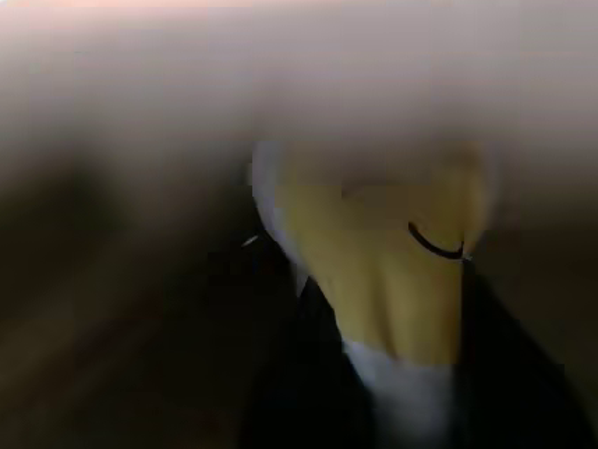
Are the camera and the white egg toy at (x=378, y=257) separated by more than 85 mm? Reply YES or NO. NO
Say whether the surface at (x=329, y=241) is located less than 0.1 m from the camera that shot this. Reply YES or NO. YES
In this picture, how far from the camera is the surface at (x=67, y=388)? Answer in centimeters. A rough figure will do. 9 cm
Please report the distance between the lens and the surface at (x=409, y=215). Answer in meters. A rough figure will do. 0.07 m
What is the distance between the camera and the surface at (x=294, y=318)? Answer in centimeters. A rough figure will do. 7 cm
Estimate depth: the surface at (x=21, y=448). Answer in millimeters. 86 mm
